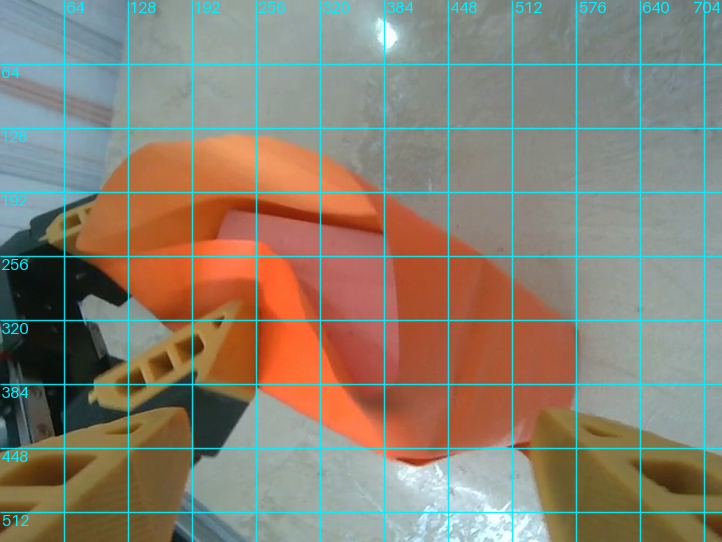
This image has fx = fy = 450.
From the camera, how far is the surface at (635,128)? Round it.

25 cm.

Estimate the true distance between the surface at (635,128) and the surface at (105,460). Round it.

29 cm.

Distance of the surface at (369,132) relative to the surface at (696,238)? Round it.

24 cm.

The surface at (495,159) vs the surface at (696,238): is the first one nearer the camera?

No.

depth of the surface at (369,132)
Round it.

37 cm.

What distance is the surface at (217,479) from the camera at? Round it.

45 cm.

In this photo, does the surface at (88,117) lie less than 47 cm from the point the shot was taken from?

No.

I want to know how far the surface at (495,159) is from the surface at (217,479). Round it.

40 cm.

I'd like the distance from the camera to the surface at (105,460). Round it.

7 cm.

